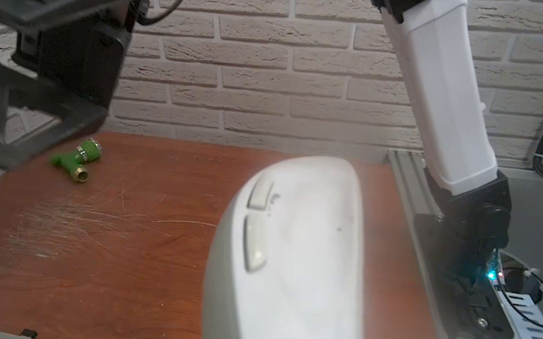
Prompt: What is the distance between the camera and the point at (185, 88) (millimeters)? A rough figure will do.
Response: 717mm

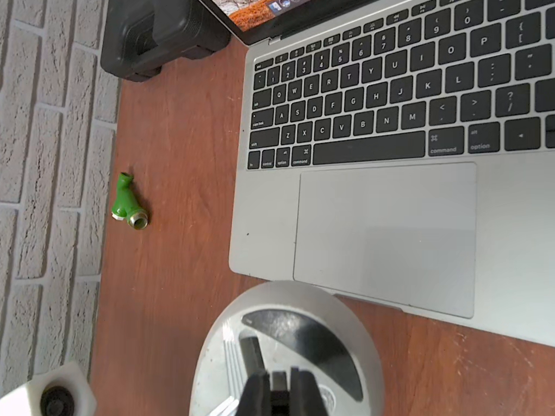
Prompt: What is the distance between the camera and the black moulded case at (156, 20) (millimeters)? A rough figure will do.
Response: 392mm

